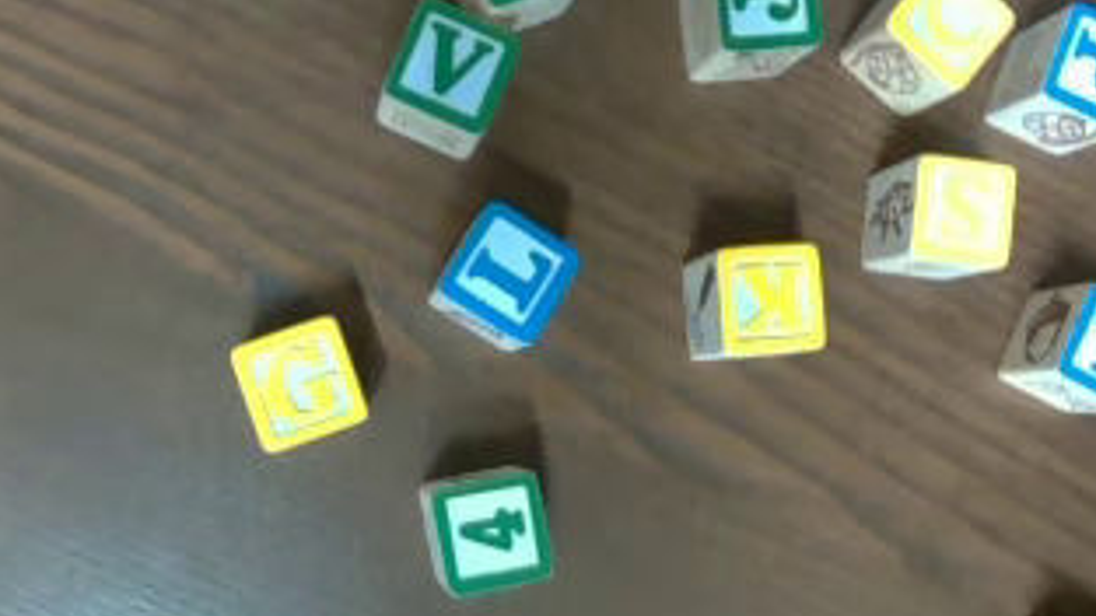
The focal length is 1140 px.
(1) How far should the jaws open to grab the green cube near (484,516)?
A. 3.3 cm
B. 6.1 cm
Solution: A
